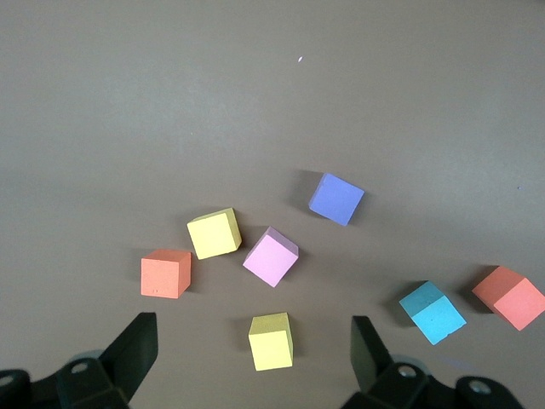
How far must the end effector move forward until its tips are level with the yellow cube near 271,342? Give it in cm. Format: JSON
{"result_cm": 33.8}
